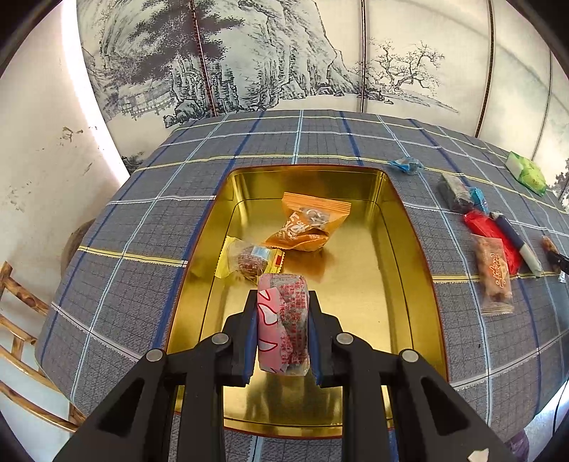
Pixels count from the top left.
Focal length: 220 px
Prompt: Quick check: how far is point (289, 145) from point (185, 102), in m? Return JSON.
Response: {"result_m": 0.500}

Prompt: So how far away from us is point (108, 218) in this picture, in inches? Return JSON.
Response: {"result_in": 11.2}

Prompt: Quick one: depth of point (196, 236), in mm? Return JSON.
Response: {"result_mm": 239}

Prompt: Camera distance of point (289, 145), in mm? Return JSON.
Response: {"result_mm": 367}

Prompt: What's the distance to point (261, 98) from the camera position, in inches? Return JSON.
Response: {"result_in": 23.3}

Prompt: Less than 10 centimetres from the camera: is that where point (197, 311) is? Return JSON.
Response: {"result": false}

